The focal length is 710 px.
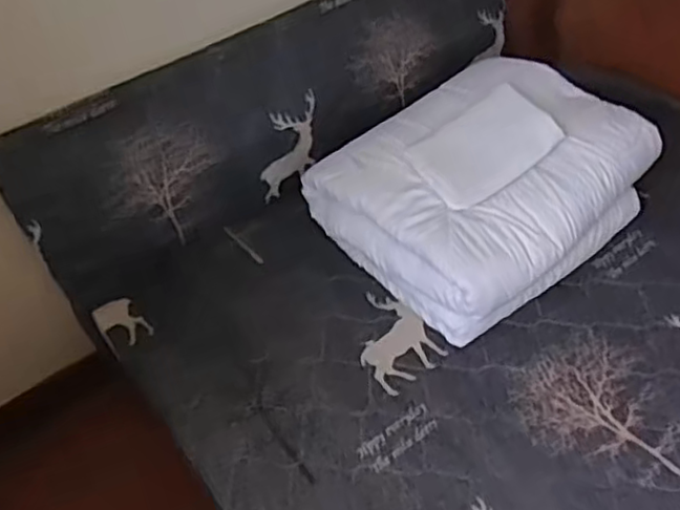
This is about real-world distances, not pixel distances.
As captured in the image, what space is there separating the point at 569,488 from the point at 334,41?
106.7cm

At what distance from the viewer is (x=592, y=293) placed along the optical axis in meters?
1.43

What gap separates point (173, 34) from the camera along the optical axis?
1444mm

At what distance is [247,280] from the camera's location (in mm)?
1584

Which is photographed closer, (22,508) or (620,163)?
(620,163)

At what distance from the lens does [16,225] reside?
1.43 m

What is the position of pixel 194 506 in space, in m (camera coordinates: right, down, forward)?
(-0.314, 0.544, 1.565)

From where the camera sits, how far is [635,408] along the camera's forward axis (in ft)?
4.05

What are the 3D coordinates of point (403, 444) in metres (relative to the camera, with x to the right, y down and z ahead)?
(0.111, 0.331, 1.243)

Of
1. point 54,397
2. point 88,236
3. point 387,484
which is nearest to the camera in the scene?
point 387,484

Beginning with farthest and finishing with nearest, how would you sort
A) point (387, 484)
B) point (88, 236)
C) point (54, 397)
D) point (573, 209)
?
point (54, 397), point (88, 236), point (573, 209), point (387, 484)

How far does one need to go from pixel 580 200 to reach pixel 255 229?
72.1 cm

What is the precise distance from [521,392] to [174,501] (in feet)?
2.59

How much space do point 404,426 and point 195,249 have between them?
2.177ft

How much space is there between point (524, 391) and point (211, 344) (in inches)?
23.25

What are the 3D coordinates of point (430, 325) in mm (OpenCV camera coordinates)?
(180, 140, 1406)

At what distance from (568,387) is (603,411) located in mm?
76

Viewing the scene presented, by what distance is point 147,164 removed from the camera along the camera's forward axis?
148.9 centimetres

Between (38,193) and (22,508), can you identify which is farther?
(22,508)

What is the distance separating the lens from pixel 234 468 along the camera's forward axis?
123.2 centimetres

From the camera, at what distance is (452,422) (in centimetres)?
126.4

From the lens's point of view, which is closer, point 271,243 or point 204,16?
point 204,16

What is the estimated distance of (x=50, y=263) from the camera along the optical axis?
148.9 centimetres
